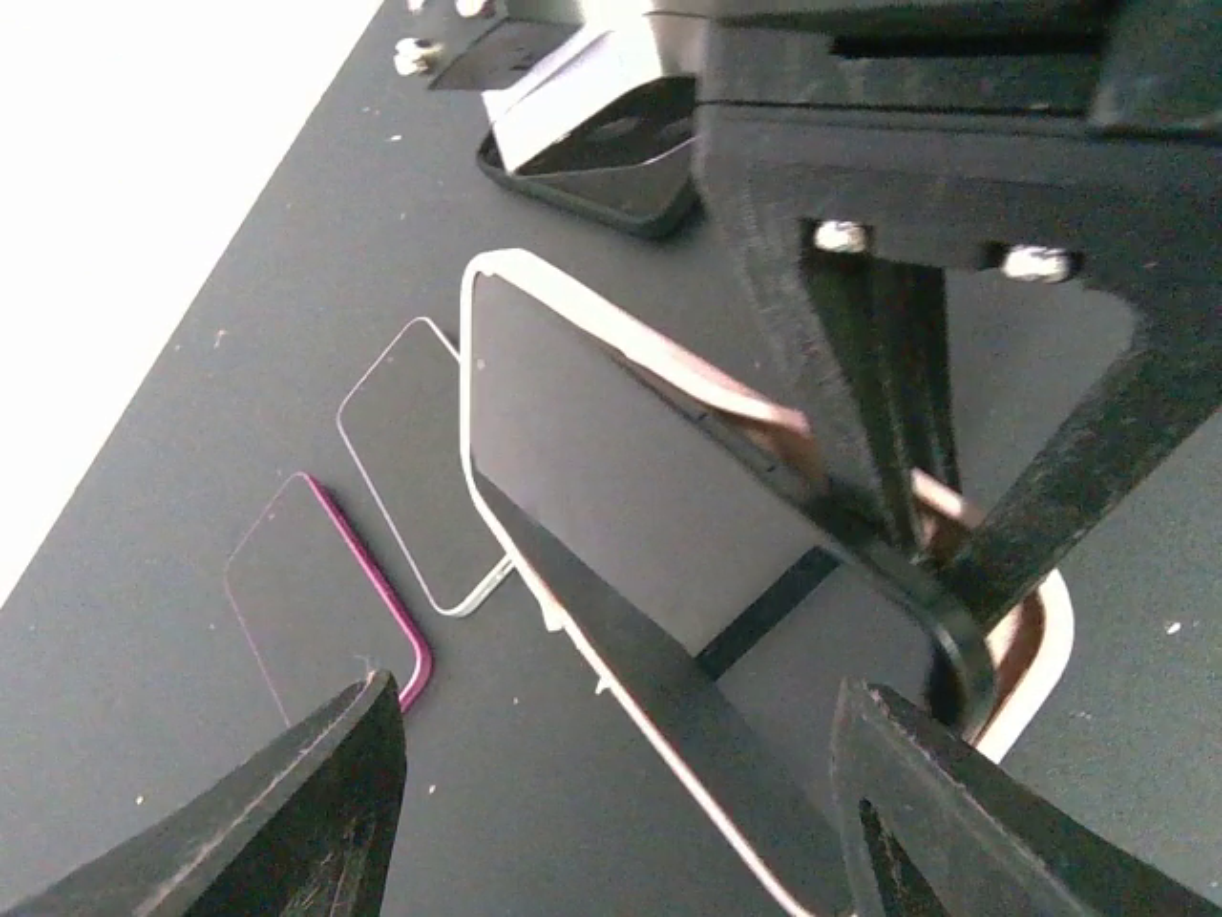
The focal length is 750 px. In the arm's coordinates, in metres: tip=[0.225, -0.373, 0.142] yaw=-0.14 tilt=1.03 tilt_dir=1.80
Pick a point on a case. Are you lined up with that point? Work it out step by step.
Case: pixel (1041, 650)
Going straight down, the gripper lands at: (751, 759)
Error right in the image ~ 0.048 m
Error up in the image ~ 0.010 m
Image right, in the arm's axes = (cos(yaw), sin(yaw)) = (cos(-0.14), sin(-0.14)) = (0.990, -0.140)
Image up, in the arm's axes = (-sin(yaw), cos(yaw)) = (0.140, 0.990)
Move = error right * image right + error up * image up = 0.048 * (0.990, -0.140) + 0.010 * (0.140, 0.990) = (0.049, 0.003) m
Target = tip + move = (0.225, -0.373) + (0.049, 0.003) = (0.274, -0.370) m
Length of the move = sqrt(0.049**2 + 0.003**2) = 0.049 m
Lined up (within 0.02 m)? 0.049 >= 0.02, so no
